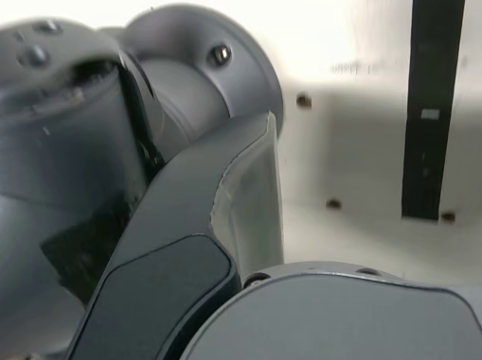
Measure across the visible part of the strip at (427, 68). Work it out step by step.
Real span: about 2.0 cm
Edges: (409, 67), (455, 72)
Span in the image = sqrt((455 - 409)^2 + (72 - 67)^2) = 46 px
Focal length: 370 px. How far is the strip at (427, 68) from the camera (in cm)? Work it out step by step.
Distance = focal length * real span / span in the image = 370 * 2.0 / 46 = 16.1 cm
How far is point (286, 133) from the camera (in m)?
0.213
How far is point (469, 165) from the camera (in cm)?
18.6
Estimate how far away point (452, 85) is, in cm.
16.8
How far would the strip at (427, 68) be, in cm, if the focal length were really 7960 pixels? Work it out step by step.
Distance = focal length * real span / span in the image = 7960 * 2.0 / 46 = 346.1 cm
